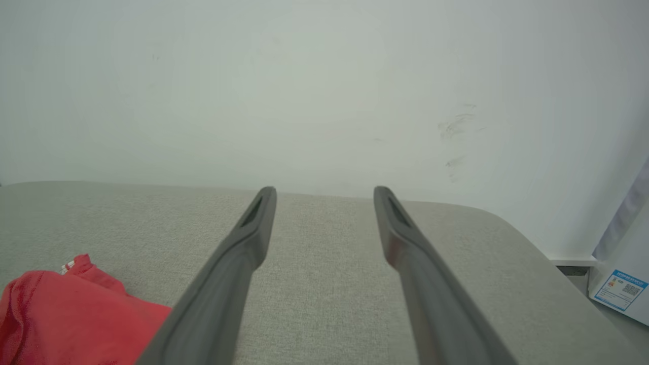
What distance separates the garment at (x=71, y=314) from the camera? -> approx. 7.6 inches
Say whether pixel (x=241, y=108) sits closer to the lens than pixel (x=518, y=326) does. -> nope
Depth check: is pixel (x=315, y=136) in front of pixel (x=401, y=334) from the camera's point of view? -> nope
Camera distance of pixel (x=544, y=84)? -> approx. 21.5 inches
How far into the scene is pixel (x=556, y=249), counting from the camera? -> approx. 28.6 inches
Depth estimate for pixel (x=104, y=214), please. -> approx. 15.6 inches
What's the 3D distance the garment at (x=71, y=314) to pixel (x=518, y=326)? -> approx. 16.4 inches
